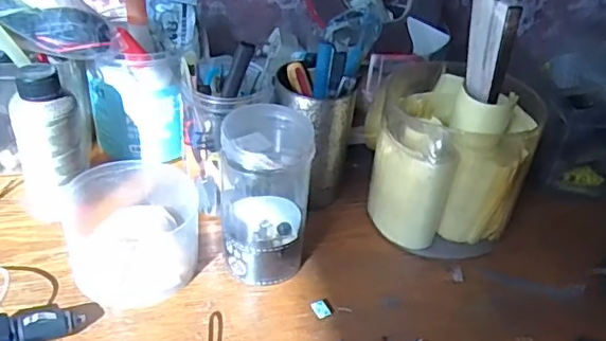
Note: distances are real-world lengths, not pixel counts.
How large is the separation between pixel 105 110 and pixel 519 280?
381 millimetres

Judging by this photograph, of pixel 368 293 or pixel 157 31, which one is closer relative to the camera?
pixel 368 293

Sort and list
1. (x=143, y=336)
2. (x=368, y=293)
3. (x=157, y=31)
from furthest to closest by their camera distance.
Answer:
(x=157, y=31) → (x=368, y=293) → (x=143, y=336)

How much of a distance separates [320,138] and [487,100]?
133 mm

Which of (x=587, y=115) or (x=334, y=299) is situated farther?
(x=587, y=115)

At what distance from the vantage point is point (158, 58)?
0.52 metres

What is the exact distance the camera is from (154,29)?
21.45 inches

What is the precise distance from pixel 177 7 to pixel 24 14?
13.5 centimetres

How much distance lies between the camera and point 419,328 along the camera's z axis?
43.1 centimetres

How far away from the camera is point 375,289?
458 mm

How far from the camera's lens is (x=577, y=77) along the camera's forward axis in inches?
23.64

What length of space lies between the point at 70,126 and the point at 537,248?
0.39 m

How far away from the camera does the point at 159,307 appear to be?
43.3 cm

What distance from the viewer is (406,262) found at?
484 mm

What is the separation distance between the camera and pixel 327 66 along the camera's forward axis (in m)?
0.49

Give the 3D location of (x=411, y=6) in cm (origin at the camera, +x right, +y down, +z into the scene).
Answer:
(10.5, -15.8, 57.9)

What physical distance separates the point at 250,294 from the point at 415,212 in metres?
0.15

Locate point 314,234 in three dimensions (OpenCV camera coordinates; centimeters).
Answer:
(0.9, 5.4, 50.2)

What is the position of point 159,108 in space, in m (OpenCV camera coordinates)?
(-0.128, -0.055, 0.533)

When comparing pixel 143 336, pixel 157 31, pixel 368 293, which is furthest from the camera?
pixel 157 31

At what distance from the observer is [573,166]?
0.56 metres

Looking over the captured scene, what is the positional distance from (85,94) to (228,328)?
25.9 centimetres

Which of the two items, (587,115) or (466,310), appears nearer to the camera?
(466,310)
